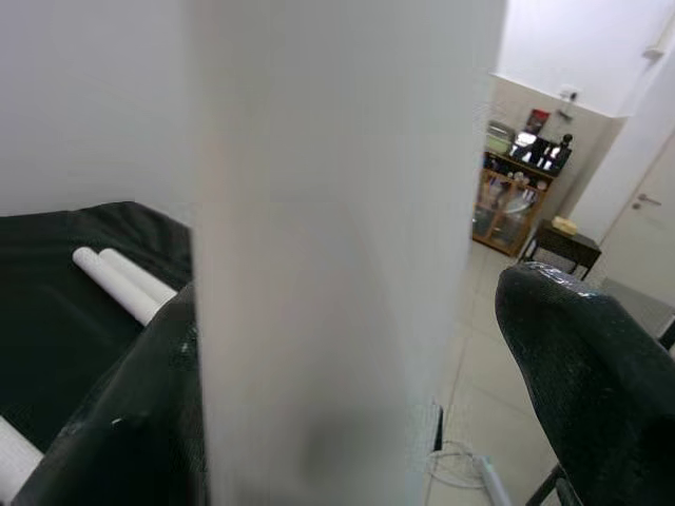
Input: How far does the camera sit from the spot at pixel (x=299, y=209)? Answer in millimeters.
Output: 58mm
Input: What's the camera depth reading for the spot at pixel (x=641, y=348)? Answer in millimeters.
Output: 63mm
Input: How far away does the spot at pixel (x=180, y=342) sit from the point where this was shot? Answer in millimeters.
Output: 66mm
Input: How far is the spot at pixel (x=280, y=465) from me, looking through this camera? Answer in millimeters.
Output: 63mm
Input: Estimate depth: the spot at pixel (x=152, y=345). Answer in millimeters.
Output: 66mm
Input: What's the z-distance of the spot at pixel (x=389, y=456) from the camera? Answer in millimeters.
Output: 66mm
